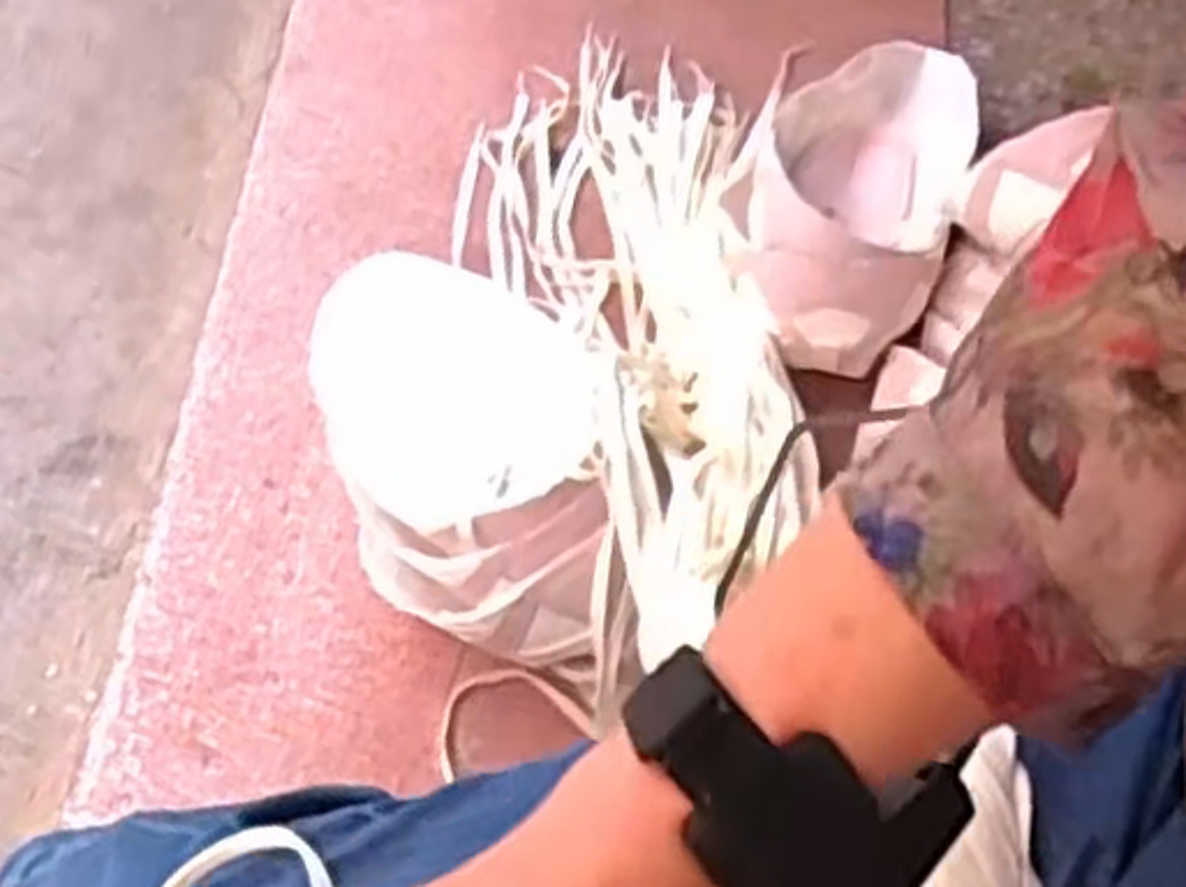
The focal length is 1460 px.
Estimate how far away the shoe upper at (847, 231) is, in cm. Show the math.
Opposite edges: (894, 40), (804, 372)
True size ≈ 24.2 cm
Size in the image = sqrt((894 - 804)^2 + (372 - 40)^2) = 344 px
Distance from the camera = focal length * true size / size in the image = 1460 * 24.2 / 344 = 102.7 cm
